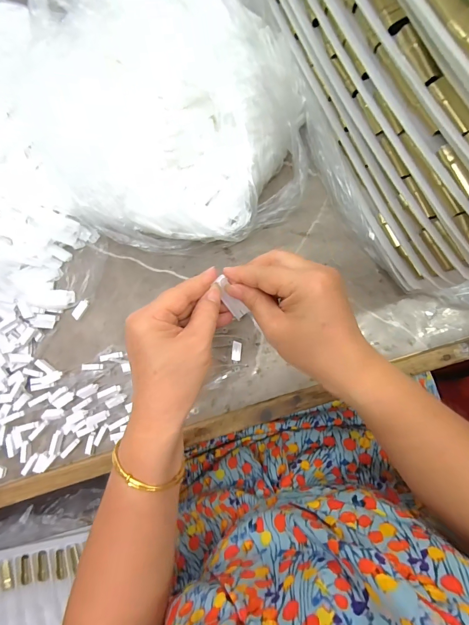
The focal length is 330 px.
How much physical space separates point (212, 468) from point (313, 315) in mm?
297

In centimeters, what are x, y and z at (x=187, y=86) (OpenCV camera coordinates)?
(-4.4, -21.3, 31.6)

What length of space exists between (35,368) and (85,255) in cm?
14.5

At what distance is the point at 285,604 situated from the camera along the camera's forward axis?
0.215 meters

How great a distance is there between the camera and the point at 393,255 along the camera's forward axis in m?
0.345

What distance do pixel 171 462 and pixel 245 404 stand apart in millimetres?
137

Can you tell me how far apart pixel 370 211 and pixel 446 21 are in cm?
17.7

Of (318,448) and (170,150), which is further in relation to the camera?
(318,448)

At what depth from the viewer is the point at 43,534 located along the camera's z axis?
557mm

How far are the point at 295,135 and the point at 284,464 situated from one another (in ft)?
1.147

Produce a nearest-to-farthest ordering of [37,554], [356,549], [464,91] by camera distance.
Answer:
[464,91], [356,549], [37,554]

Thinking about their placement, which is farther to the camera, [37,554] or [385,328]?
[37,554]

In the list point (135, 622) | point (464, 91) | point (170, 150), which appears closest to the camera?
point (464, 91)

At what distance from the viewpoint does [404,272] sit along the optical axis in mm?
340

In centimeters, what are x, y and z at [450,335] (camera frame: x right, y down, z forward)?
(23.8, 2.5, 36.8)

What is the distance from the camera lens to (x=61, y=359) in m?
0.398

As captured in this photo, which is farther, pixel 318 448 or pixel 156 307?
pixel 318 448

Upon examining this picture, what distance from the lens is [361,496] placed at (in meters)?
0.304

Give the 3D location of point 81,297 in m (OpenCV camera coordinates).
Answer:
(-0.186, -0.019, 0.406)

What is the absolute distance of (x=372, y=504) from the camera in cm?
29.3

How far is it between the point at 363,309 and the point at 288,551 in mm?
246

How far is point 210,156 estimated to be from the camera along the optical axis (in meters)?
0.348

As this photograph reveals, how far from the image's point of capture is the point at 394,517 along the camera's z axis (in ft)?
0.916
